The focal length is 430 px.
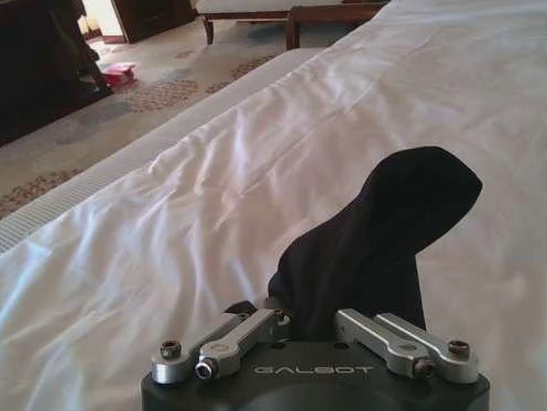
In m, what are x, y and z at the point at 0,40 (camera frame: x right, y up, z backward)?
(-1.782, 1.080, -2.808)

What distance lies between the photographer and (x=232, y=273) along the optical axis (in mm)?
491

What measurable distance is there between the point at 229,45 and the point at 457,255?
3.677 m

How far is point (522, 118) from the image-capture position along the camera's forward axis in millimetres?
653

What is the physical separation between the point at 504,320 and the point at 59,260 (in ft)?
1.794

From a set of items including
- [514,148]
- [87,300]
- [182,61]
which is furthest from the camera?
[182,61]

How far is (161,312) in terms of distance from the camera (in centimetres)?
47.4

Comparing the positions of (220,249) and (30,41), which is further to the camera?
(30,41)

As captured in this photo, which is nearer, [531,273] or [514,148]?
[531,273]

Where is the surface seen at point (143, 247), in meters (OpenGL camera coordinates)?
(-0.172, -0.056, -0.573)

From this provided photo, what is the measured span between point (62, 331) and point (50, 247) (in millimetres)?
184

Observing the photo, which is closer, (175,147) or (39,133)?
(175,147)

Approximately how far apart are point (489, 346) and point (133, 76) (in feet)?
12.033

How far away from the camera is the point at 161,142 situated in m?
1.278

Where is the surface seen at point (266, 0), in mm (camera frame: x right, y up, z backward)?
(-51, 1620, -3395)

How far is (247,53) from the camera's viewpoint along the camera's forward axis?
11.484ft

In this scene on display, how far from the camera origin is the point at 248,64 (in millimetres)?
3279

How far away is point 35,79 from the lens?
3101 mm

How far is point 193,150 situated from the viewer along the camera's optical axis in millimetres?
804

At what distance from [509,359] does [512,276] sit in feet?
0.367

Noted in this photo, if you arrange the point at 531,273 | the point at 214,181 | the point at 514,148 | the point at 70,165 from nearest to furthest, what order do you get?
the point at 531,273 < the point at 514,148 < the point at 214,181 < the point at 70,165

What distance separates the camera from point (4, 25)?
2769 mm

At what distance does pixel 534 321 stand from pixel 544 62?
619mm
